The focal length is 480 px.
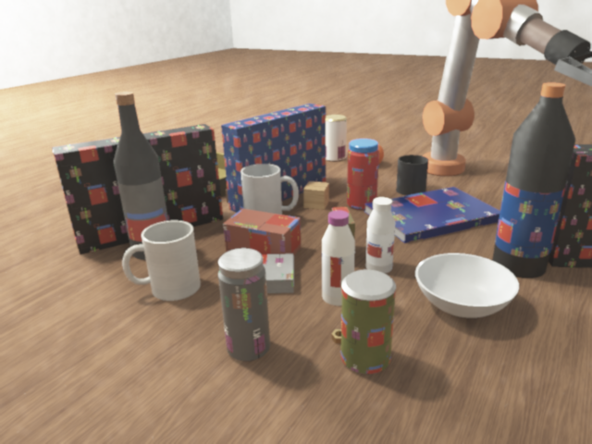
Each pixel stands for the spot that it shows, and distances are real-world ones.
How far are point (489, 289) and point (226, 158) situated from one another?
0.591 meters

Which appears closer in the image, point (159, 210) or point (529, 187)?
point (529, 187)

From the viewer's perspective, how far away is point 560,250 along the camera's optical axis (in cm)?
82.9

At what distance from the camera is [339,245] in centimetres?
71.6

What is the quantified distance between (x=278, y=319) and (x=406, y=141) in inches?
39.14

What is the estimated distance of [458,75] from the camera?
1153 mm

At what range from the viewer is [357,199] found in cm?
106.8

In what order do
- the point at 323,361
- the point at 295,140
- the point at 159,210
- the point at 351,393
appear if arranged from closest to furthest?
the point at 351,393, the point at 323,361, the point at 159,210, the point at 295,140

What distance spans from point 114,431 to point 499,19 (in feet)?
3.159

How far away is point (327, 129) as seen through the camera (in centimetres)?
135.5

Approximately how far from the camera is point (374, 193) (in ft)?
3.507

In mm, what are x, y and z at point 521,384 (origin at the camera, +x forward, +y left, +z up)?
(600, -280, -201)

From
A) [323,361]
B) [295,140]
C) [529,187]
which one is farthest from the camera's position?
[295,140]

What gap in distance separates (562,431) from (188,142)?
2.510 feet

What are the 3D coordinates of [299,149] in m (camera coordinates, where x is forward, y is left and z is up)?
(1.131, -0.008, 0.170)

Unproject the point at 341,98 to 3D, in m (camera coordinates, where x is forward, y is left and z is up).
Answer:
(2.183, -0.207, 0.557)

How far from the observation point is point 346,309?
59.4 centimetres

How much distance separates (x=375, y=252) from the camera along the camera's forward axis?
82.6 cm

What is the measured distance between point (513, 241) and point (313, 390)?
1.410 ft

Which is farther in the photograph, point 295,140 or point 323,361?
point 295,140

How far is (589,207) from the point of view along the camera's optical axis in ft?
2.594

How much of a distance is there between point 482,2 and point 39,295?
1001 millimetres

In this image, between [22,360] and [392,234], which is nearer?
[22,360]
